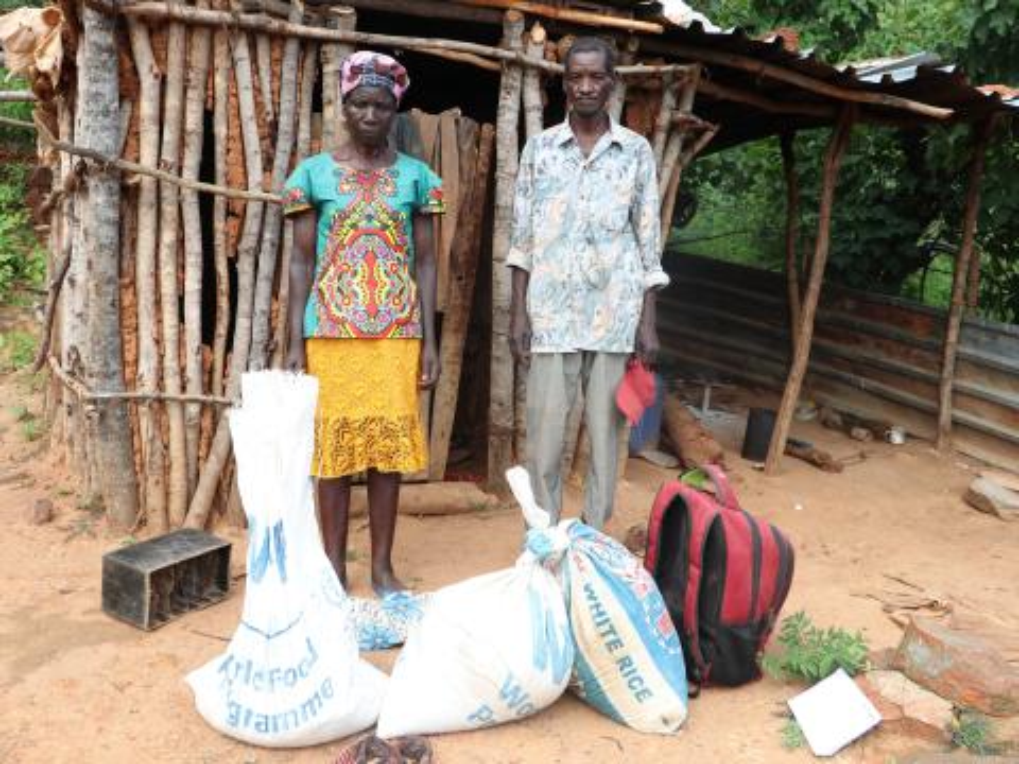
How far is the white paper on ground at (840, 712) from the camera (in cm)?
258.0
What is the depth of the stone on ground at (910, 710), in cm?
260.4
